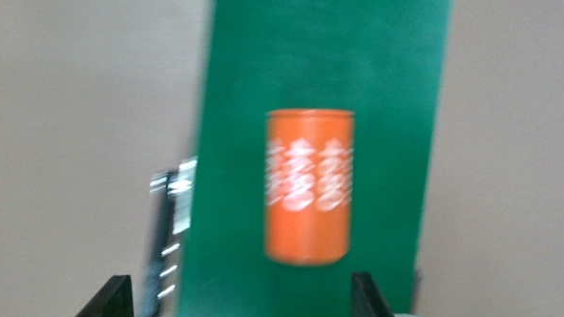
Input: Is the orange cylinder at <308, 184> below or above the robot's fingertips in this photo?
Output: above
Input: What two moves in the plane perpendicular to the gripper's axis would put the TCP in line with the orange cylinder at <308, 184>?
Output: 34 millimetres to the right / 33 millimetres up
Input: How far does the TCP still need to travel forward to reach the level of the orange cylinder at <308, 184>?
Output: approx. 54 millimetres
